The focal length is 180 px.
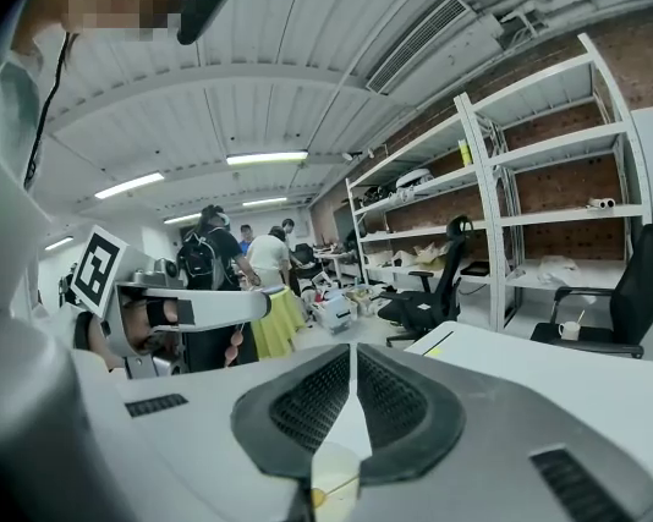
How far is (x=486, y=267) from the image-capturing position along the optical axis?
1.221 metres

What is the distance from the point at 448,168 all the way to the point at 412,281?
1717mm

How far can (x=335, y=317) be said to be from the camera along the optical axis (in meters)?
2.128

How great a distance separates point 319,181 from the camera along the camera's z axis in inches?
205.18

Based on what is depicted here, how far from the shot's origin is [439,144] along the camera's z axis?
147.8 centimetres

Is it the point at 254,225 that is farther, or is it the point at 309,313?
the point at 254,225

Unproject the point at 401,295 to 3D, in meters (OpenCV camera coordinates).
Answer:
(0.518, 0.243, 1.207)

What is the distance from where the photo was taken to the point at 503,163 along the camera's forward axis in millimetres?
817

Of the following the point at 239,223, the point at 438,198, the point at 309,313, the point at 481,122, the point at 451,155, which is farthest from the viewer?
the point at 239,223

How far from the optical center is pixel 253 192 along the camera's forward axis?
4850 mm

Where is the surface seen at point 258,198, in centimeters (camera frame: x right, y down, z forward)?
(-189.1, -169.0, 487.5)

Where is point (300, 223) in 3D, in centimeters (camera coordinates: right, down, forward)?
(-80.4, -113.8, 554.0)

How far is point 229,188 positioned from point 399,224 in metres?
4.172

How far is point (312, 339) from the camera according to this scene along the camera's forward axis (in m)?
2.206

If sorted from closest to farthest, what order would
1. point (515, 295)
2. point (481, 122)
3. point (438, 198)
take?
point (481, 122) → point (515, 295) → point (438, 198)

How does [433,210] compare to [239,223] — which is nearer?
[433,210]

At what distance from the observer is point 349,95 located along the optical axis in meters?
1.920

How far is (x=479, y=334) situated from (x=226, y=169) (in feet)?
13.153

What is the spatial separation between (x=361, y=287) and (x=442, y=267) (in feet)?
4.809

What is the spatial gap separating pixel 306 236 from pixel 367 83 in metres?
4.407

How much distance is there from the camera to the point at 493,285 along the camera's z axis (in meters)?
1.041

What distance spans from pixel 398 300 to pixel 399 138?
249.1 centimetres

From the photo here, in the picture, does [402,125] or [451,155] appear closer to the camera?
[451,155]
